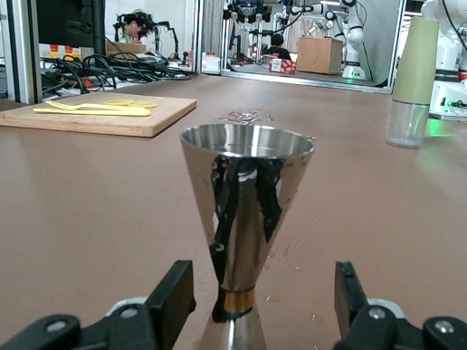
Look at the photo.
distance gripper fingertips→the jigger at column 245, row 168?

About 0.078 meters.

